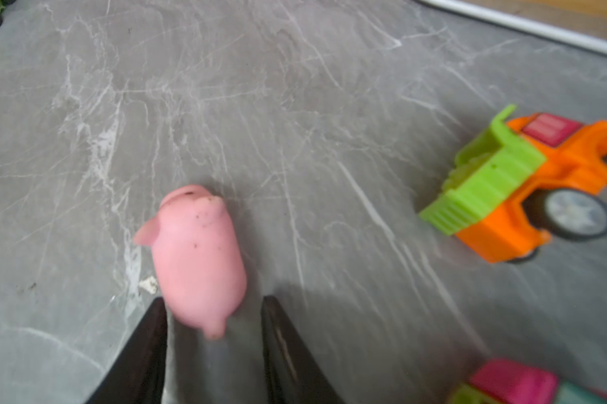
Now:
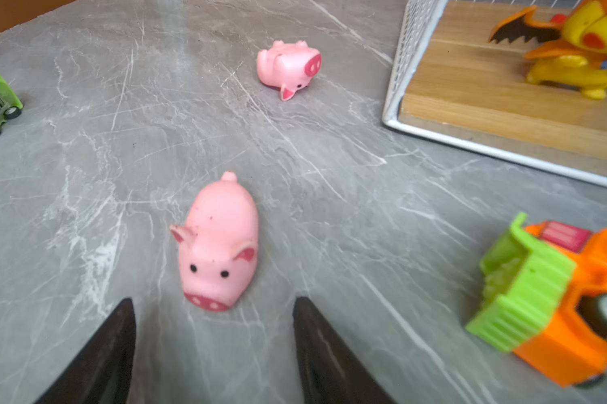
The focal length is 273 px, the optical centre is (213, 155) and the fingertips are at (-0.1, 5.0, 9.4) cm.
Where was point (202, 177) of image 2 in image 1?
[197, 64]
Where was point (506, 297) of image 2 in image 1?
[455, 191]
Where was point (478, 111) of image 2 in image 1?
out of view
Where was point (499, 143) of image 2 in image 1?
[552, 17]
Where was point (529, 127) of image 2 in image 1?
out of view
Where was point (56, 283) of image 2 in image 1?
[68, 162]
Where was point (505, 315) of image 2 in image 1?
[450, 206]
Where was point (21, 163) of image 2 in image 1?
[25, 53]
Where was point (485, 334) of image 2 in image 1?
[433, 220]
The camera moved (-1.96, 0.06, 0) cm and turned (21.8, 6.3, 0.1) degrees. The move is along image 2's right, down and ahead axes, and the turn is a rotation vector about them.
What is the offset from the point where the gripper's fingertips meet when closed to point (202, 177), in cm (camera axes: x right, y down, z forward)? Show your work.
In image 1: (197, 64)
Lens distortion: small
Corrected for the turn = (197, 64) rotated by (-21.8, -6.3, -0.1) degrees = (168, 171)
Parallax in x = 168 − 202 = -34 px
Pixels from centre = 168 − 213 = -45 px
Depth = (focal length × move right − pixels from centre × move ahead) ÷ parallax = (273 × (-1.96) − (-45) × 0) ÷ (-34) = (-535.08 − 0) ÷ (-34) = -535.08 ÷ (-34) = 15.7 cm
Right of the camera = (x − centre x) × depth ÷ focal length = (202 − 213) × 15.7 ÷ 273 = -0.6 cm
Down from the camera = (y − centre y) × depth ÷ focal length = (177 − 155) × 15.7 ÷ 273 = 1.3 cm
From the fingertips = (right, down, depth) − fingertips = (-0.6, 1.3, 15.7) − (-0.1, 5.0, 9.4) = (-0.5, -3.7, 6.3) cm
If I closed now, would that point be between the fingertips? no
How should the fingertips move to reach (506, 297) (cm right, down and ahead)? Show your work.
In image 1: (455, 191)
Lens distortion: small
Corrected for the turn = (455, 191) rotated by (-21.8, -6.3, -0.1) degrees = (432, 299)
Parallax in x = 432 − 506 = -74 px
Pixels from centre = 432 − 213 = 219 px
Depth = (focal length × move right − pixels from centre × move ahead) ÷ parallax = (273 × (-1.96) − 219 × 0) ÷ (-74) = (-535.08 − 0) ÷ (-74) = -535.08 ÷ (-74) = 7.2 cm
Right of the camera ≈ 7.8 cm
Down from the camera ≈ 3.6 cm
From the fingertips = (right, down, depth) − fingertips = (7.8, 3.6, 7.2) − (-0.1, 5.0, 9.4) = (7.9, -1.4, -2.2) cm
If I closed now, would that point be between the fingertips? no
